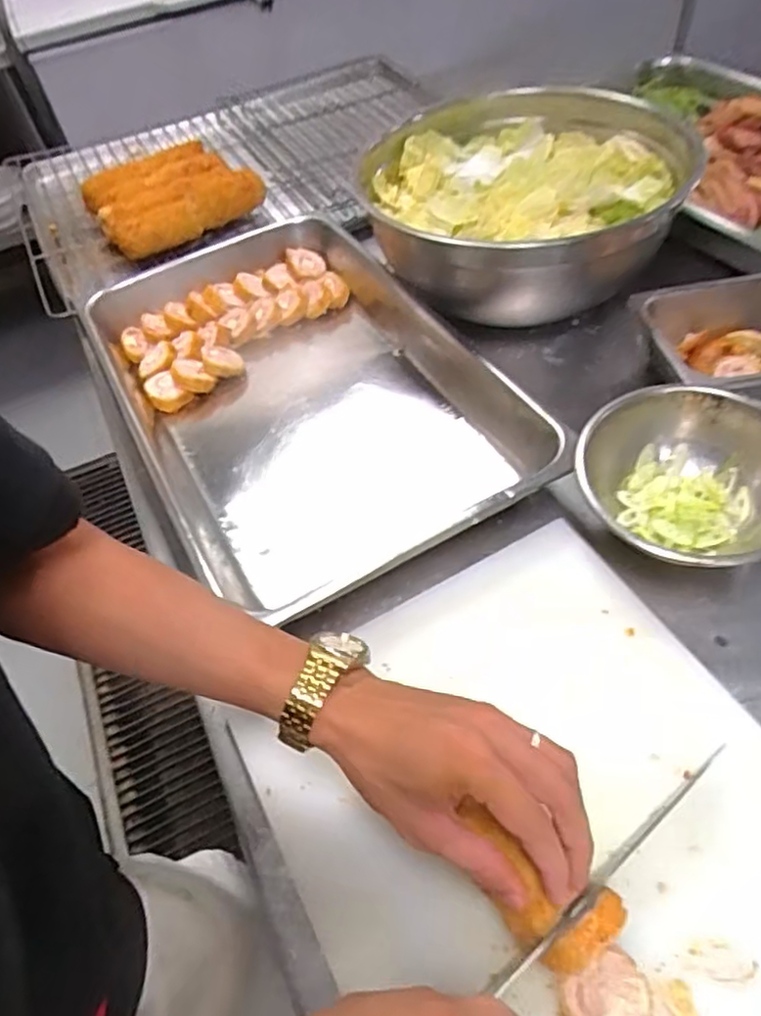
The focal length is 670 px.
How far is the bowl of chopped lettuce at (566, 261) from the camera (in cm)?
75.9
